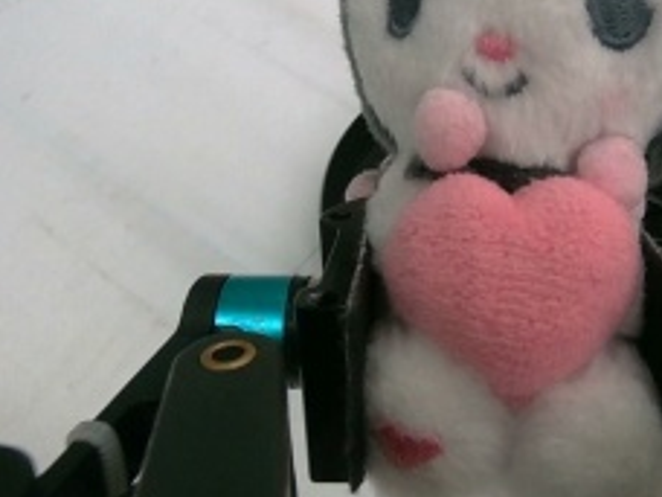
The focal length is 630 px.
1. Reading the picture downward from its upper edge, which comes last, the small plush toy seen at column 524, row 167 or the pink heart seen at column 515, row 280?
The pink heart.
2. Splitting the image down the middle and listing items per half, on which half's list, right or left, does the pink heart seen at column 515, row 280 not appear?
Left.
